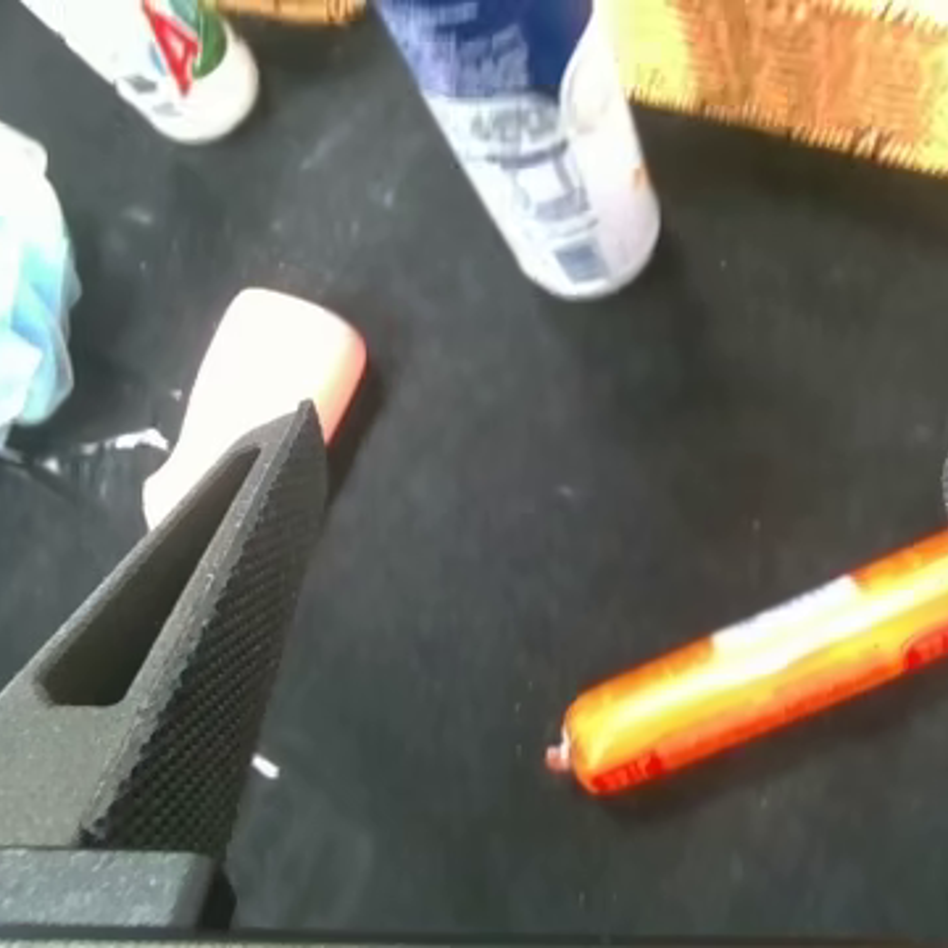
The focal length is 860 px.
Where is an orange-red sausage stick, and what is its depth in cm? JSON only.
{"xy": [896, 614], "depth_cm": 22.1}
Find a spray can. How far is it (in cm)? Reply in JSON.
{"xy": [509, 56], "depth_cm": 19.1}
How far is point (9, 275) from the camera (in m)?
0.305
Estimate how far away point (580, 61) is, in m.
0.205
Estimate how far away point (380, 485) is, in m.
0.300
